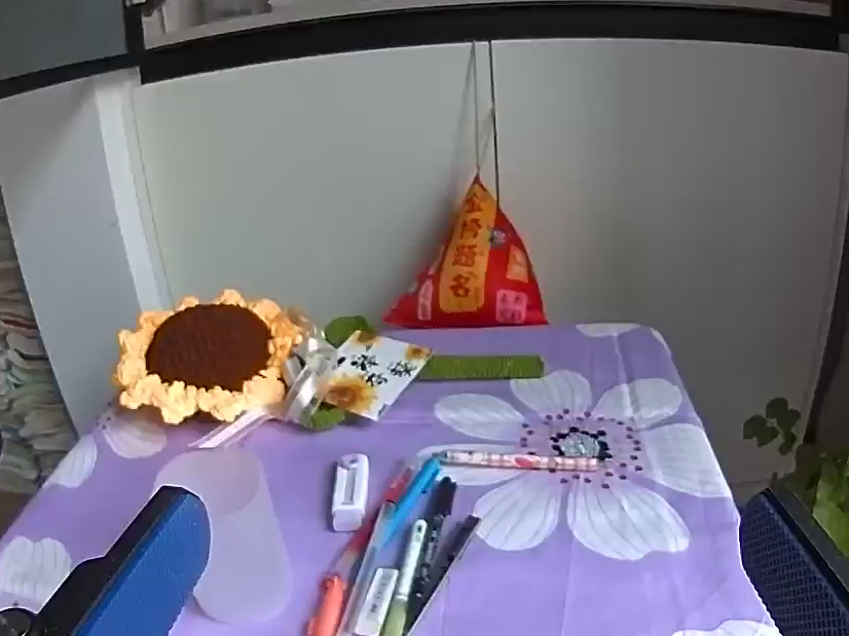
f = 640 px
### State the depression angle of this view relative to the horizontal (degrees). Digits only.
26

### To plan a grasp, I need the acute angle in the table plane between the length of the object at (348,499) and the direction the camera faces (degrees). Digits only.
0

